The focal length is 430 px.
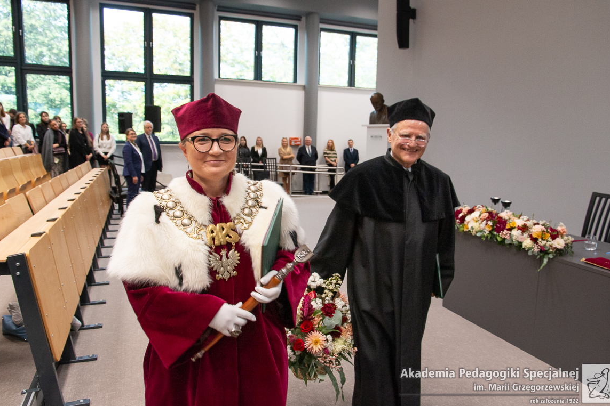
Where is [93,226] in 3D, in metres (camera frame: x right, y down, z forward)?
(-2.24, 0.25, 4.55)

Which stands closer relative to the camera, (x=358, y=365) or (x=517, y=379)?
(x=358, y=365)

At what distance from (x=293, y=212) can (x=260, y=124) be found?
478 inches

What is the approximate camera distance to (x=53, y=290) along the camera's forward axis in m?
2.41

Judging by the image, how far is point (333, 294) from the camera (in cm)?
224

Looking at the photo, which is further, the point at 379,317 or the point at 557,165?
the point at 557,165

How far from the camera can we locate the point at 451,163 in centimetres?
630

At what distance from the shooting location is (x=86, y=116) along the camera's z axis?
1159cm

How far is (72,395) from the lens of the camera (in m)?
2.49

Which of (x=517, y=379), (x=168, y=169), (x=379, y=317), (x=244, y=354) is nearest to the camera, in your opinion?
(x=244, y=354)

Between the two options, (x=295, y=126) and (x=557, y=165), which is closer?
(x=557, y=165)

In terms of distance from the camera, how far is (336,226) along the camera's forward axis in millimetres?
2221

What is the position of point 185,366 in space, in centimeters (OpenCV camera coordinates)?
(-37, 51, 135)

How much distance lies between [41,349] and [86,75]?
1114 cm

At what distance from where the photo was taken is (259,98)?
1325 cm

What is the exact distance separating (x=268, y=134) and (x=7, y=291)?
9857mm

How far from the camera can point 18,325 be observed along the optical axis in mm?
3163

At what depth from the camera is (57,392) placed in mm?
2314

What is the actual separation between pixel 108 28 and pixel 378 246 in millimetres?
12665

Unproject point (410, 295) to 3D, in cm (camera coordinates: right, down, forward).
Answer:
(50, 44, 205)

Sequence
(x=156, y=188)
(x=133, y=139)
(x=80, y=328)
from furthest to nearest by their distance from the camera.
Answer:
(x=156, y=188) > (x=133, y=139) > (x=80, y=328)

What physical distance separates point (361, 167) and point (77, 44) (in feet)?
38.7

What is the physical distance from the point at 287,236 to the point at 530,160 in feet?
14.5
